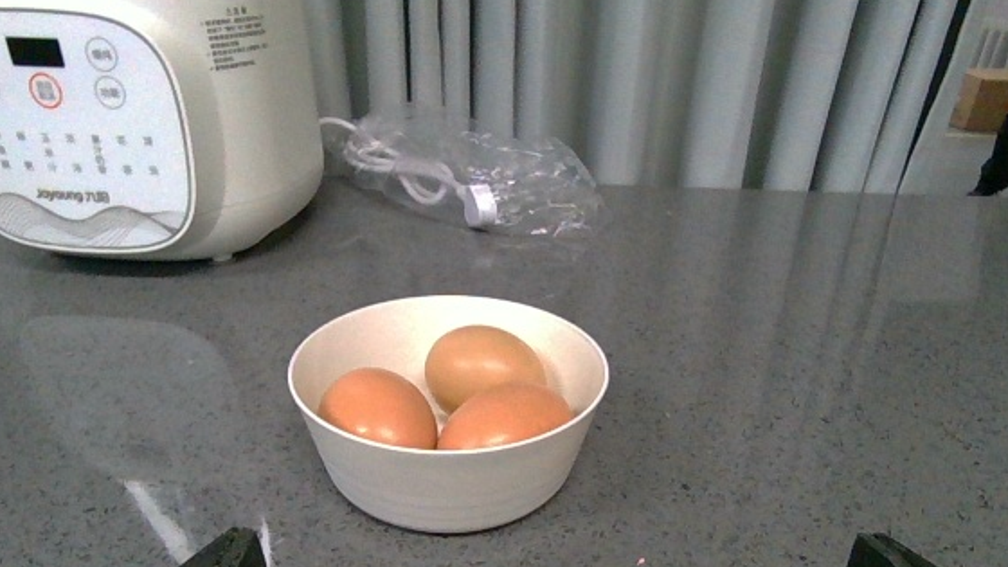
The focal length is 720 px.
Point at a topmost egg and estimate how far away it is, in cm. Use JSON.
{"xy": [472, 359], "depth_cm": 28.8}
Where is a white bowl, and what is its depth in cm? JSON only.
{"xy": [423, 490], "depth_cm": 23.3}
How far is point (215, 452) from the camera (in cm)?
29.6
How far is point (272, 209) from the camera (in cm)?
47.2
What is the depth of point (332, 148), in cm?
66.0
